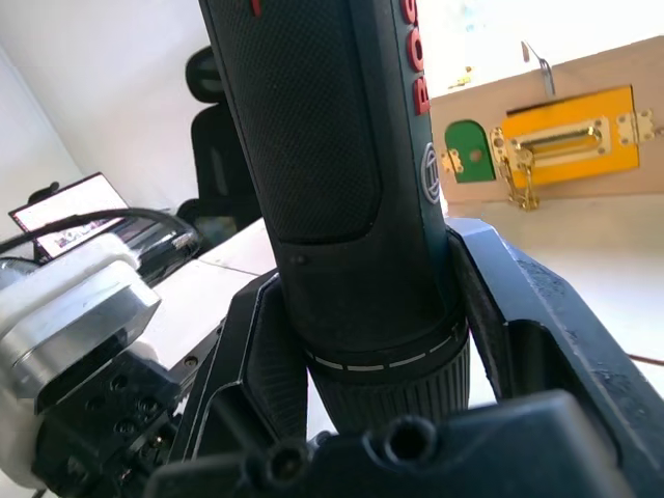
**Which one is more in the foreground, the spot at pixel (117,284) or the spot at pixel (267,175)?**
The spot at pixel (267,175).

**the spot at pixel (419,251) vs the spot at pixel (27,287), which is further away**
The spot at pixel (27,287).

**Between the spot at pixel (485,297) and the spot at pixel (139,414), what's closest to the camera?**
The spot at pixel (485,297).

